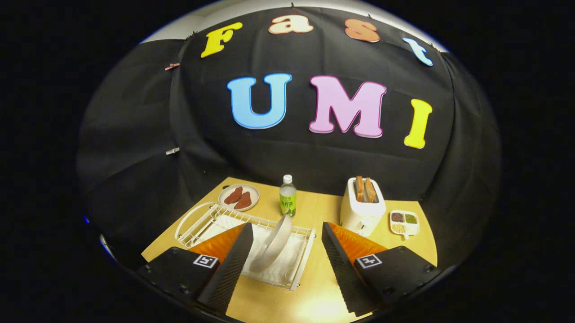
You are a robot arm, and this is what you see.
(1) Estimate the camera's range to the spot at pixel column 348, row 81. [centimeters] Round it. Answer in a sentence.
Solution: Looking through the camera, the spot at pixel column 348, row 81 is about 50 cm away.
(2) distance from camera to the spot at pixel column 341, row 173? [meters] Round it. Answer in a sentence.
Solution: In this image, the depth of the spot at pixel column 341, row 173 is roughly 0.71 m.
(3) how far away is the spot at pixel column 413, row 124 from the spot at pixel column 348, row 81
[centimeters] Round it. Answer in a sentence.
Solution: The spot at pixel column 348, row 81 and the spot at pixel column 413, row 124 are 40 cm apart.
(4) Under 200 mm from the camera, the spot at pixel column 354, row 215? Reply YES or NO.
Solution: NO
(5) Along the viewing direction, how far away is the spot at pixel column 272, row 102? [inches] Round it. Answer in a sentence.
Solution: In this image, the depth of the spot at pixel column 272, row 102 is roughly 24 in.
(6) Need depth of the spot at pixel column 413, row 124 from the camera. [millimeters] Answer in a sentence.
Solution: From the lens, the spot at pixel column 413, row 124 is about 512 mm away.
